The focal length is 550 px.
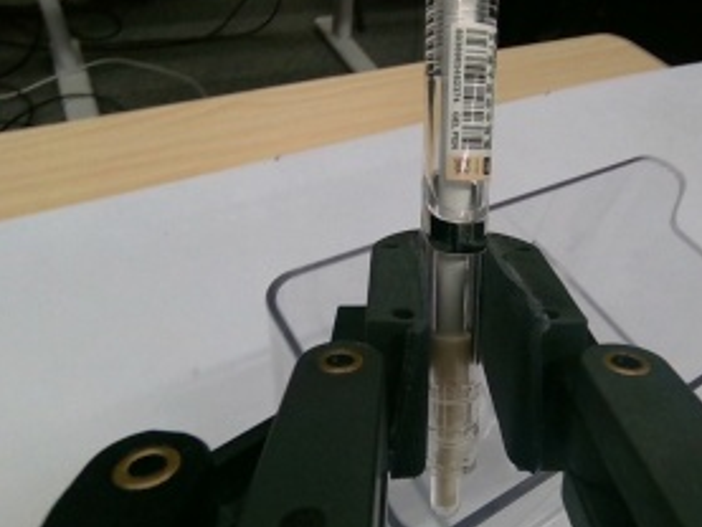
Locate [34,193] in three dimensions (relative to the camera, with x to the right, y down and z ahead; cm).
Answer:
(-16.6, -3.7, 31.1)

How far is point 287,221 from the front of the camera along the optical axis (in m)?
0.278

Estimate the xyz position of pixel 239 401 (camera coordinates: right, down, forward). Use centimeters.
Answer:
(-4.1, 5.2, 21.1)

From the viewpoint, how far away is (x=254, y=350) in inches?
8.93

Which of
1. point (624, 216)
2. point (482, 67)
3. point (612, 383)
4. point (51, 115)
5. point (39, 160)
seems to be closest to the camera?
point (612, 383)

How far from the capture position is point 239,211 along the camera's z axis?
0.281m

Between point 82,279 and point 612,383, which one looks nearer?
point 612,383

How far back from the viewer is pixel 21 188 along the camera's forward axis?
1.027 ft

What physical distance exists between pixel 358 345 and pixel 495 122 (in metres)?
0.308

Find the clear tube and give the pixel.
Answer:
(452, 201)

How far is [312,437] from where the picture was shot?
0.201 ft

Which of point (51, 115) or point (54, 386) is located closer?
point (54, 386)

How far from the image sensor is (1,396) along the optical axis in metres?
0.209

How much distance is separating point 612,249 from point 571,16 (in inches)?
46.76

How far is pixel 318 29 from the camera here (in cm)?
172.3

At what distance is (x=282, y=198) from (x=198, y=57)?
4.680 ft

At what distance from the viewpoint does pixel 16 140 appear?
340 mm

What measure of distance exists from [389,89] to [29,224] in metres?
0.252
